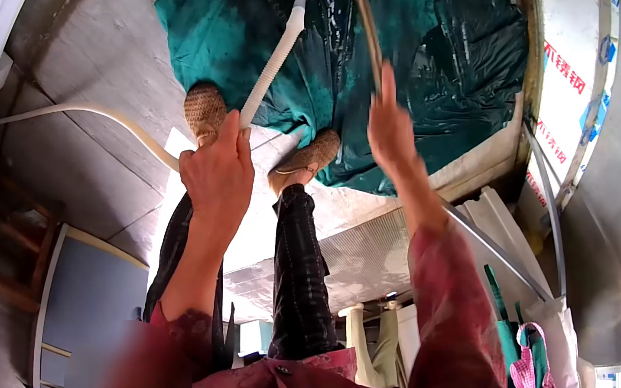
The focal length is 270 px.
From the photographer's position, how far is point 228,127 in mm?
272

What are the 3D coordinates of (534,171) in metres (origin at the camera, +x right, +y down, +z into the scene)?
(0.881, -0.075, 0.763)

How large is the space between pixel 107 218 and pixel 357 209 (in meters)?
0.882

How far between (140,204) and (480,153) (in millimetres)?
1167

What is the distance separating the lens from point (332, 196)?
32.90 inches

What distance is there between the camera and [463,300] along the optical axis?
188 mm

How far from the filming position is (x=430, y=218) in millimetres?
284

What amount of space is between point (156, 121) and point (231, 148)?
426mm

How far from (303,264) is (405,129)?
1.027ft

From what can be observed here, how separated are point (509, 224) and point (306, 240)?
798 millimetres

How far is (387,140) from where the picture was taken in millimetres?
349

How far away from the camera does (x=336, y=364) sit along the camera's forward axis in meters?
0.380

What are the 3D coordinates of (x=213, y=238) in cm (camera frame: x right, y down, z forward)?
(-9.5, 4.5, 24.9)

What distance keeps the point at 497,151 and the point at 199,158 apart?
0.988 meters

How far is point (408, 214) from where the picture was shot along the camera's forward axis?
318 mm

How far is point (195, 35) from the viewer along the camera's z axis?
37.7cm

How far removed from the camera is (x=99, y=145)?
527 millimetres

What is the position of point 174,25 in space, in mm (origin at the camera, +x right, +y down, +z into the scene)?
(-235, -296, 353)
